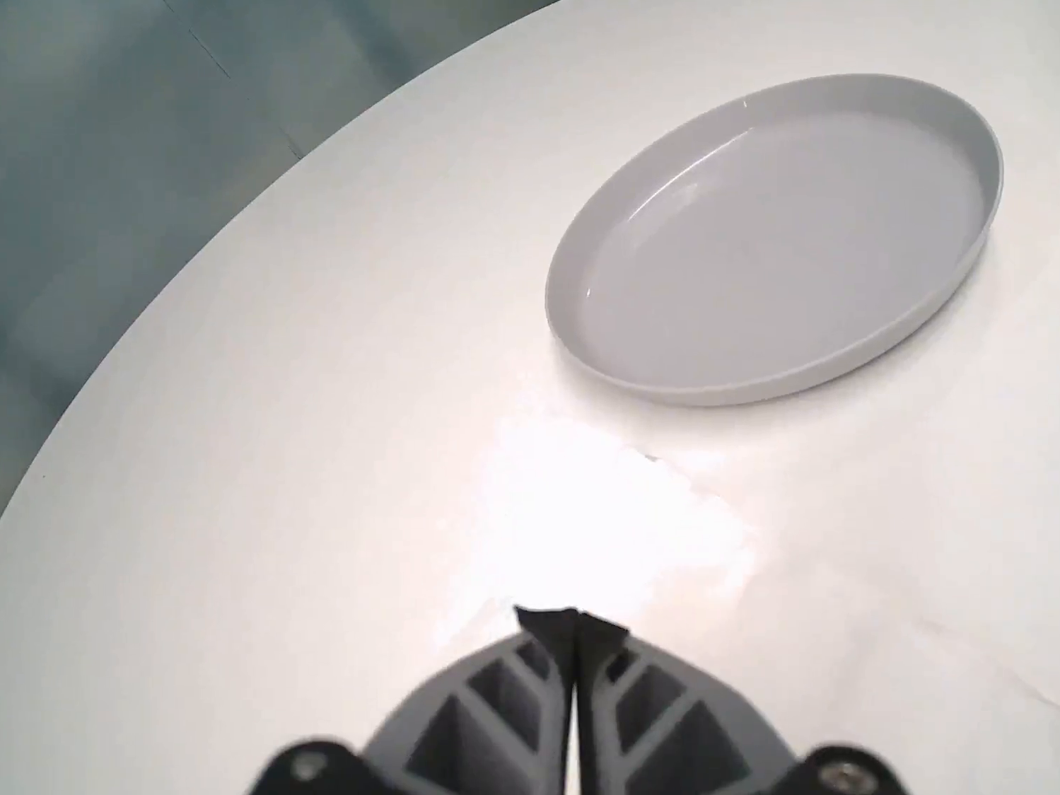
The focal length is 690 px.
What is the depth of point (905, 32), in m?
0.33
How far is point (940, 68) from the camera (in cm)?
29.8
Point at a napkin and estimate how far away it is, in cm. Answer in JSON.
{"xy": [931, 730], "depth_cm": 15.3}
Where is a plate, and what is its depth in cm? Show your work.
Location: (767, 238)
Endpoints: (573, 355), (988, 126)
Size in pixels = sqrt((988 - 573)**2 + (355 - 126)**2) = 474 px
Real size ~ 18.0 cm
Distance from the camera = focal length * real size / size in pixels = 690 * 18.0 / 474 = 26.2 cm
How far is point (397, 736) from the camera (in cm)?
8.4
